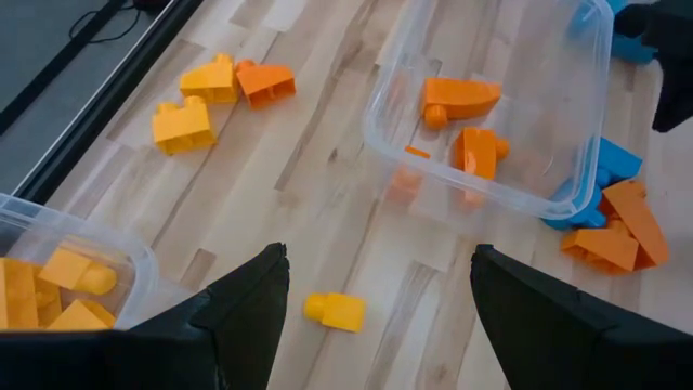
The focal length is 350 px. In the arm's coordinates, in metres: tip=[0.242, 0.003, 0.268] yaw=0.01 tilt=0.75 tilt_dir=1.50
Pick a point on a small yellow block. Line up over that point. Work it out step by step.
Small yellow block: at (336, 309)
Going straight down, the gripper lands at: (343, 317)
Offset right in the picture ≈ -0.007 m
Offset up in the picture ≈ 0.007 m
Picture right, in the arm's axes = (cos(yaw), sin(yaw)) = (cos(0.01), sin(0.01)) = (1.000, 0.010)
Picture up, in the arm's axes = (-sin(yaw), cos(yaw)) = (-0.010, 1.000)
Move = offset right × picture right + offset up × picture up = -0.007 × (1.000, 0.010) + 0.007 × (-0.010, 1.000) = (-0.007, 0.007) m
Goal = tip + move = (0.242, 0.003) + (-0.007, 0.007) = (0.235, 0.010) m
Length of the move = √((-0.007)² + 0.007²) = 0.010 m
Lined up before moving (within 0.02 m)? 0.010 < 0.02, so yes
